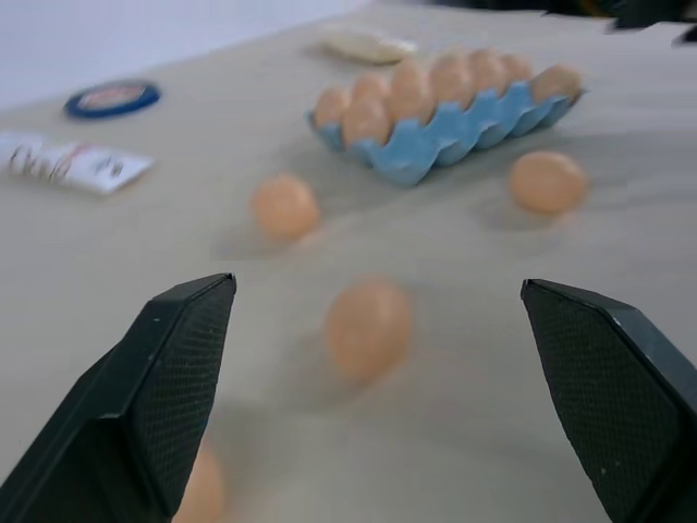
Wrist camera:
Which is farther out, the spot at (595,469) or the spot at (452,140)?
1) the spot at (595,469)
2) the spot at (452,140)
2)

Which object has the greater depth, the spot at (644,488) or the spot at (456,63)?
1) the spot at (644,488)
2) the spot at (456,63)
2)

Give me the depth of the spot at (584,426).
1) 160 millimetres
2) 77 millimetres
3) 335 millimetres
2)

What depth does the camera see the spot at (450,82) at?
1) 378 millimetres
2) 730 millimetres
1)

Kindly provide the distance between the spot at (450,82) and the spot at (380,353).
1) 513 millimetres
2) 291 millimetres
2)

I'd like the distance from the camera to the spot at (380,353).
1) 180 millimetres
2) 256 millimetres
1)

